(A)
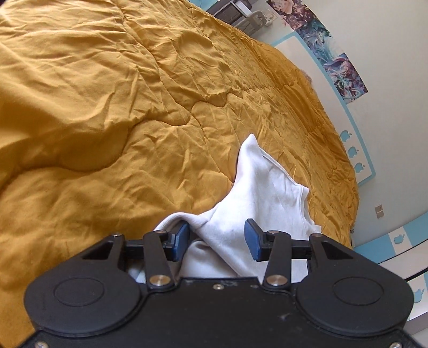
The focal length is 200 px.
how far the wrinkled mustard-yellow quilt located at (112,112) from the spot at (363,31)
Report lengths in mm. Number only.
2093
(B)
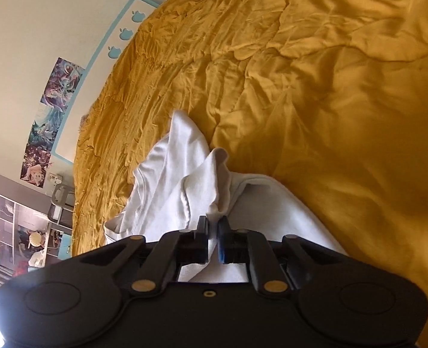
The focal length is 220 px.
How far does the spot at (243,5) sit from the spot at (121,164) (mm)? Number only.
576
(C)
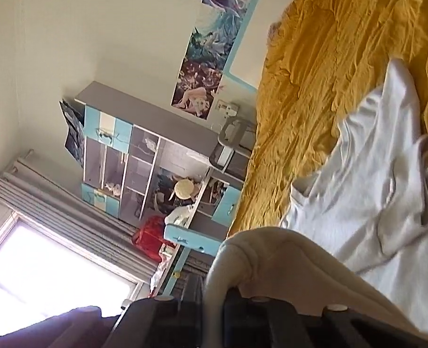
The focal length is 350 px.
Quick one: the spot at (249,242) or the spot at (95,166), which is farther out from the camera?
spot at (95,166)
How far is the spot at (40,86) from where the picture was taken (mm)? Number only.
2766
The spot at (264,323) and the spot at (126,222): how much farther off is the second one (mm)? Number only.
3159
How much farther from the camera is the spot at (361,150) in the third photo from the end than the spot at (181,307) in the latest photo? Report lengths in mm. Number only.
1426
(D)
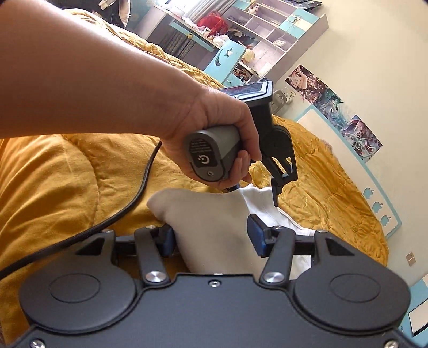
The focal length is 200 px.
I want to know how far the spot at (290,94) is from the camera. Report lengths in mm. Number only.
1971
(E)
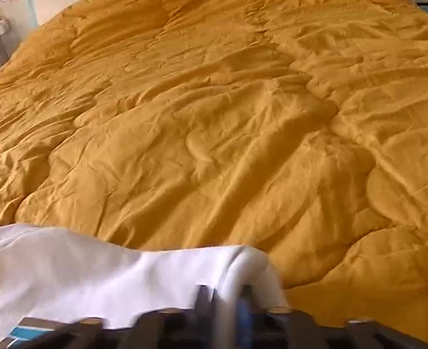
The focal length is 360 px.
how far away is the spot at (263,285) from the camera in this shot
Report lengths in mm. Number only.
138
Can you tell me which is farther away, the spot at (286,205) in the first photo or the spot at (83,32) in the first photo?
spot at (286,205) in the first photo
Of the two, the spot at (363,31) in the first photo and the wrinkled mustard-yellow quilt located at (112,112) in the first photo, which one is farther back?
spot at (363,31) in the first photo
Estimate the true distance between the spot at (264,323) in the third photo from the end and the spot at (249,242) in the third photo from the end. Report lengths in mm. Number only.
38
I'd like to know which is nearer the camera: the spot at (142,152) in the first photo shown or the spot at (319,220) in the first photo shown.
spot at (142,152) in the first photo shown
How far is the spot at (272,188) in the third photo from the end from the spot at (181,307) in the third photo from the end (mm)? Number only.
1004
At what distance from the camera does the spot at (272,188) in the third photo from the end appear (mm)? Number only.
1084
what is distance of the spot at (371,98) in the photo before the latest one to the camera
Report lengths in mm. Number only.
1459
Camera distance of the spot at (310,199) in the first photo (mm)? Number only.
458
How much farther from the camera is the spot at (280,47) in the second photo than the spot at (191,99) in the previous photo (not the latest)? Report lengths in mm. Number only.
87
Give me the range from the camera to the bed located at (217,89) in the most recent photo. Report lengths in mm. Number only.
468
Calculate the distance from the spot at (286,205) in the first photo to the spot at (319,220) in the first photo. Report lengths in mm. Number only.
222
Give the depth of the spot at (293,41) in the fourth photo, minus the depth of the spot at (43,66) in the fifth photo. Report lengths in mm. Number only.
461
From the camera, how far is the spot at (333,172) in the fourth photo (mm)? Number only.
1371
